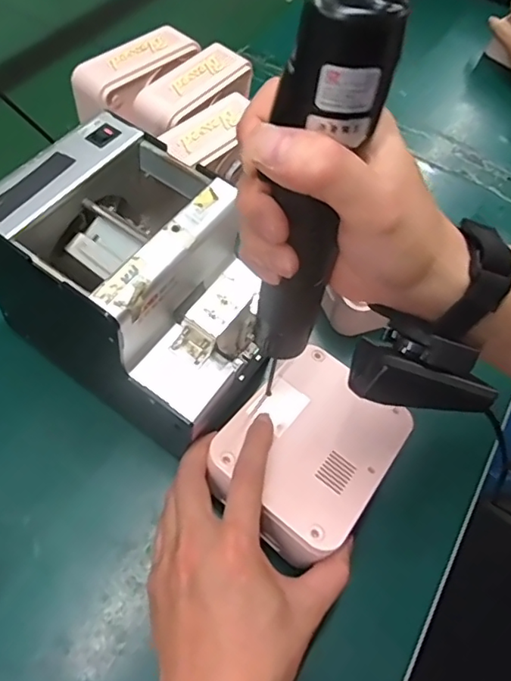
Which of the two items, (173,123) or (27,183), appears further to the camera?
(173,123)

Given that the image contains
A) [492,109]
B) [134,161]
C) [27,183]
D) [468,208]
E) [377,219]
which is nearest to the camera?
[377,219]

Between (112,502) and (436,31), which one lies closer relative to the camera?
(112,502)

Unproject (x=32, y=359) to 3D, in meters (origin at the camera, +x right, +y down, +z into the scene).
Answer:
(-0.193, 0.015, 0.456)

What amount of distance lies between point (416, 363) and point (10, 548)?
31.5 cm

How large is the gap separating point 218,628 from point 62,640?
159mm

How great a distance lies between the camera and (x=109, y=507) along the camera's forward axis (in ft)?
1.41

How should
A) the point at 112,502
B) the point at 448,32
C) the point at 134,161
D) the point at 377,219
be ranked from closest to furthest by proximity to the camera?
the point at 377,219 < the point at 134,161 < the point at 112,502 < the point at 448,32

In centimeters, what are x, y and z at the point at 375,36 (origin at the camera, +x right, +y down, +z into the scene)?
(4.2, -10.6, 18.4)

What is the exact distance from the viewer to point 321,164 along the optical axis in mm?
198

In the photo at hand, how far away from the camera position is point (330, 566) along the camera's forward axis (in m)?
0.34

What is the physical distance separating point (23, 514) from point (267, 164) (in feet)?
1.11

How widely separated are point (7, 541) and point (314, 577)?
225 millimetres

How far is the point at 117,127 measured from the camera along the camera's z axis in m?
0.35

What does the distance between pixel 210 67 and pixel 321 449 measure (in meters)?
0.35

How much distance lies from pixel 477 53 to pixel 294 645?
0.75 meters

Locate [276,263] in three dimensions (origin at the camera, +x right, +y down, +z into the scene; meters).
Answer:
(0.009, -0.037, 0.254)

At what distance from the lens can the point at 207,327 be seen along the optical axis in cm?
34.5

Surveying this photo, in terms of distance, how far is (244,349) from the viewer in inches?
14.50

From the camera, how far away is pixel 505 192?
1.951ft

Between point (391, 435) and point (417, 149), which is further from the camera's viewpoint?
point (417, 149)

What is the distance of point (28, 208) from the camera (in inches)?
12.25

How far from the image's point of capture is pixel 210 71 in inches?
18.75
